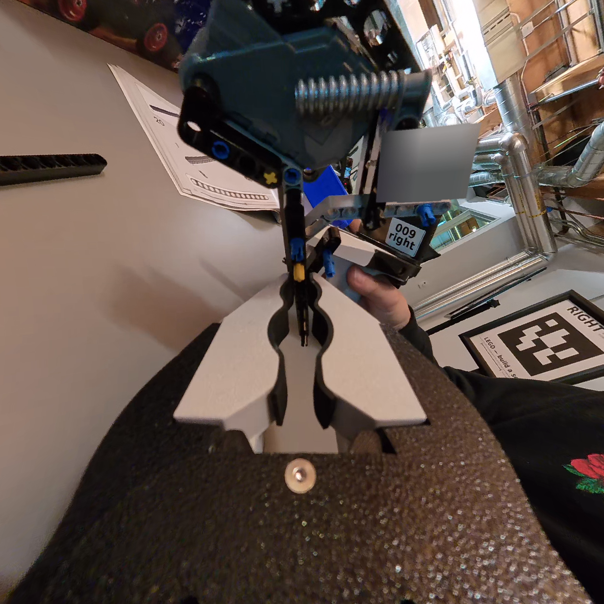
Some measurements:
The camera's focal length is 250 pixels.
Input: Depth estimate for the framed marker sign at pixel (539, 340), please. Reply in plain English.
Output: The camera is separated from the framed marker sign at pixel (539, 340) by 690 mm.
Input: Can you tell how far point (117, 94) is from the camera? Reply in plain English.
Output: Point (117, 94) has a depth from the camera of 201 mm.
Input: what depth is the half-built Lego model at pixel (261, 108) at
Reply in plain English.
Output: The z-distance from the camera to the half-built Lego model at pixel (261, 108) is 76 mm.
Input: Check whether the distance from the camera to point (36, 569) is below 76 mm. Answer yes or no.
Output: Yes
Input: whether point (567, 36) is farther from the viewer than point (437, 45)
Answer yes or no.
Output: No
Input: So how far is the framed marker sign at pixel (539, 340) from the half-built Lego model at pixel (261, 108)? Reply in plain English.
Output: The framed marker sign at pixel (539, 340) and the half-built Lego model at pixel (261, 108) are 914 mm apart.
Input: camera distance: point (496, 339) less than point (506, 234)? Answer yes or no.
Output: Yes
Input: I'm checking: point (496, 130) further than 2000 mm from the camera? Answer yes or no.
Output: Yes
